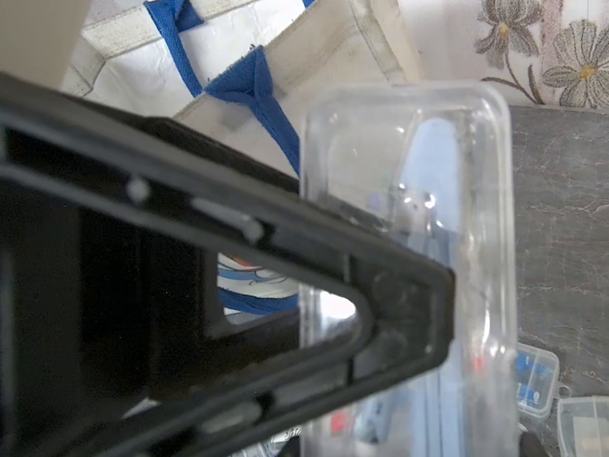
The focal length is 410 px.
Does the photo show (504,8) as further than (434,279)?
Yes

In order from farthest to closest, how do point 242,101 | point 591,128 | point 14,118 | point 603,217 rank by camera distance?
point 591,128, point 603,217, point 242,101, point 14,118

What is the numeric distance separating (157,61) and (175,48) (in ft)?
0.074

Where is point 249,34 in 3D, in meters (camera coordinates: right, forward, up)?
(-0.048, 0.432, 0.178)

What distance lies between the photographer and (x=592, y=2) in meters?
0.361

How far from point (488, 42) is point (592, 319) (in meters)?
0.344

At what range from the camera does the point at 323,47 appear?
0.245 meters

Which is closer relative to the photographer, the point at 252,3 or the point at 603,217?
the point at 603,217

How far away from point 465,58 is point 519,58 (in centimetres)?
7.3

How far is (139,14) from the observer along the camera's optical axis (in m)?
0.417

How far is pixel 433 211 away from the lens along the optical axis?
0.259 ft

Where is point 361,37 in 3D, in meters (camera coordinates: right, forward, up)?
(0.036, 0.249, 0.107)

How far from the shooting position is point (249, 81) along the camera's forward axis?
9.04 inches

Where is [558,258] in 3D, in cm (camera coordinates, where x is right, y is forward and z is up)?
(21.5, 31.1, -2.4)

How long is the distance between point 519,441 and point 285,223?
6.5 centimetres

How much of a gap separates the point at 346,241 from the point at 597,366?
28.1cm

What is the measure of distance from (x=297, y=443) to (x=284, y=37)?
0.198 metres

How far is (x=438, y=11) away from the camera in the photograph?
19.74 inches

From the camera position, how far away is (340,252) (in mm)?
65

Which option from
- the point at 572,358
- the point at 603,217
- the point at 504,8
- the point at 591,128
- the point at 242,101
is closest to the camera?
the point at 242,101

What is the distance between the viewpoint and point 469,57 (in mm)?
503

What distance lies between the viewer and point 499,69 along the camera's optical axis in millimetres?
480

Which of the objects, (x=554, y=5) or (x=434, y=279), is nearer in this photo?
(x=434, y=279)
